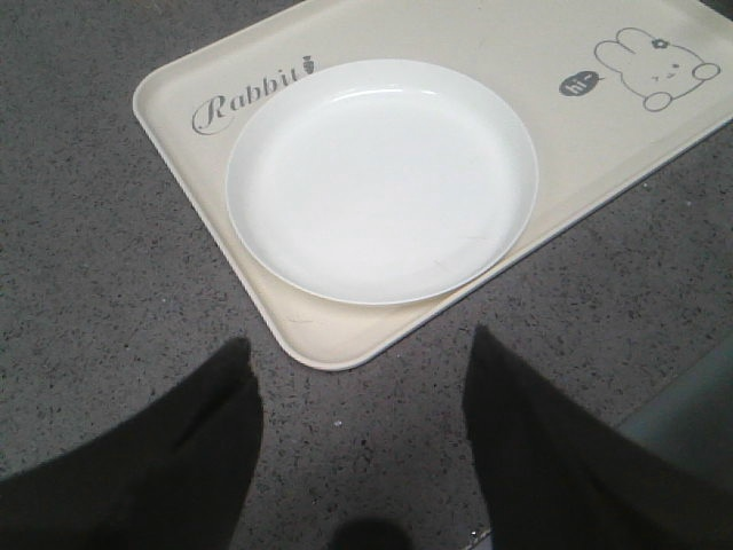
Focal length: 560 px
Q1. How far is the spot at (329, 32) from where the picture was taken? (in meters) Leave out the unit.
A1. 0.43

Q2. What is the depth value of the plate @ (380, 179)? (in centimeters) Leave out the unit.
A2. 35

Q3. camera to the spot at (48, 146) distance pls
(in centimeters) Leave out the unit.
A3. 39

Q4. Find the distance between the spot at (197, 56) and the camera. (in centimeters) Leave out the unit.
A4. 41

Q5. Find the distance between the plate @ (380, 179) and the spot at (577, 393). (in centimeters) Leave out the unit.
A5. 17

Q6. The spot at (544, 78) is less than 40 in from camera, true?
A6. Yes

